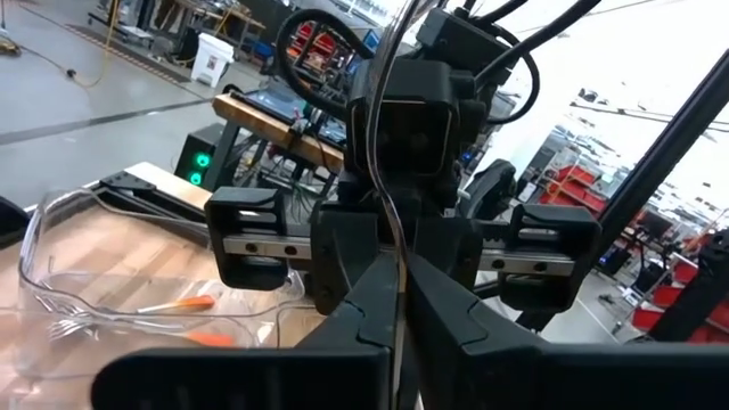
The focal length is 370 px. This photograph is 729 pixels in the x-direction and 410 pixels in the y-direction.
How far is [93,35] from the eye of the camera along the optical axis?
4.298 m

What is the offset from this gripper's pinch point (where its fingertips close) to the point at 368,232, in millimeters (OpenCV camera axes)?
(-9, -8, 56)

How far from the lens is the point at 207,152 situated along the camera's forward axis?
197.1cm

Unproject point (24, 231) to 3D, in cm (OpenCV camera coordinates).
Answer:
(-39.4, 2.8, 42.0)

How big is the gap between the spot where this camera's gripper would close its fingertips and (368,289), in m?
0.031

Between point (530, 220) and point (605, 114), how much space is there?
5652mm

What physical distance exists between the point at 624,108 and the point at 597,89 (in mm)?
428

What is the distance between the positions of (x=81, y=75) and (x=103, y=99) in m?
0.452

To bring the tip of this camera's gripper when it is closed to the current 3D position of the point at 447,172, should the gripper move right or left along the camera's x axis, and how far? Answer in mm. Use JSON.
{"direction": "right", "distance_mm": 31}

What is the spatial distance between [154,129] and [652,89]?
5476 mm

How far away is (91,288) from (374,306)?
0.475 meters

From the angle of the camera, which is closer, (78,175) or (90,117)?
(78,175)

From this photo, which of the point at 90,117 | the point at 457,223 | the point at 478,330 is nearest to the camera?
the point at 478,330

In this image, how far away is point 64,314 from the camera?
373 millimetres

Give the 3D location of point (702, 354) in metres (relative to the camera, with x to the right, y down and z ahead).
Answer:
(0.032, 0.014, 0.035)

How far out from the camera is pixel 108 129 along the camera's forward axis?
2691 mm

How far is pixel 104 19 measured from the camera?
482.0 cm

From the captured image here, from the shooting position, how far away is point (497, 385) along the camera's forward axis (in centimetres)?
4.6

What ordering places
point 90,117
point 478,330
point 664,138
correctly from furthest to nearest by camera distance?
point 90,117, point 664,138, point 478,330

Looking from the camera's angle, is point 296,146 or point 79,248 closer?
point 79,248

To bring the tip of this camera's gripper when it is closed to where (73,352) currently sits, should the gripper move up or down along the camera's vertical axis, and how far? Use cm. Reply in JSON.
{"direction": "down", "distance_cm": 11.9}

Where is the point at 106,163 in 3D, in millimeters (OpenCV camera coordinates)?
(-1629, -278, 2286)

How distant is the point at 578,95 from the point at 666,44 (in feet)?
3.215

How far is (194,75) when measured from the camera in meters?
4.794

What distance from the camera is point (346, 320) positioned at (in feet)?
0.216

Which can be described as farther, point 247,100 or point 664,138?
point 247,100

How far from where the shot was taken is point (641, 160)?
55.5 centimetres
